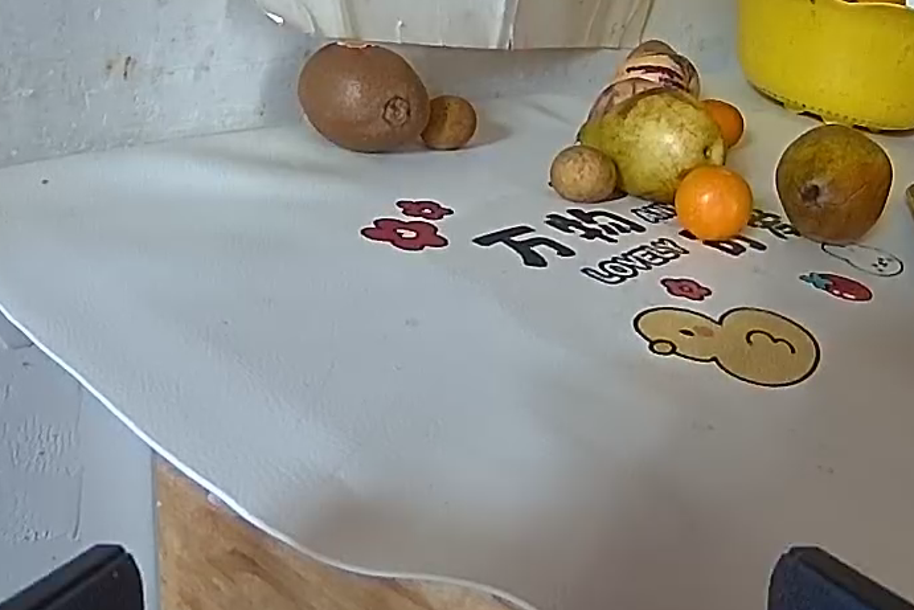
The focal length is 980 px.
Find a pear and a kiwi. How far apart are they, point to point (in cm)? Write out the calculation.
Pear: at (655, 136), depth ≈ 42.0 cm
Kiwi: at (361, 94), depth ≈ 42.5 cm
Gap in the image plane ≈ 13.0 cm
Depth gap = 42.5 − 42.0 = 0.5 cm
Straight-line distance = √(gap in the image plane² + depth gap²) = √(13.0² + 0.5²) = 13.0 cm
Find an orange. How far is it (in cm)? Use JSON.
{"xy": [713, 203], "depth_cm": 39.9}
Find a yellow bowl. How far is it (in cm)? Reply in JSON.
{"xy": [868, 65], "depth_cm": 63.6}
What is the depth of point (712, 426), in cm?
26.6
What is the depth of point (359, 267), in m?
0.330
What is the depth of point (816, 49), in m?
0.647
